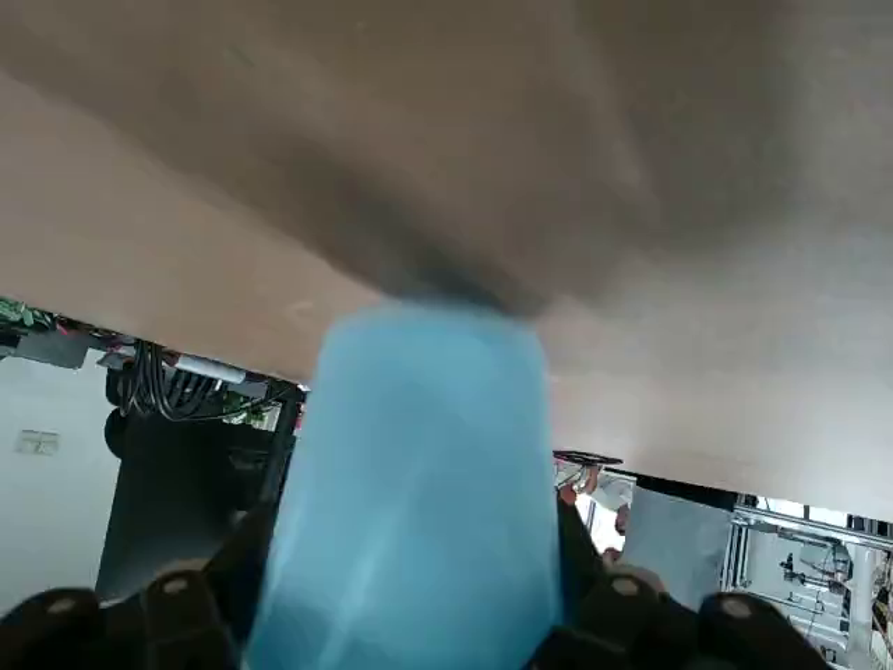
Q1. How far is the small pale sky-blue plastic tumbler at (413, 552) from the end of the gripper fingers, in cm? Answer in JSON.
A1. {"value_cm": 4.4}

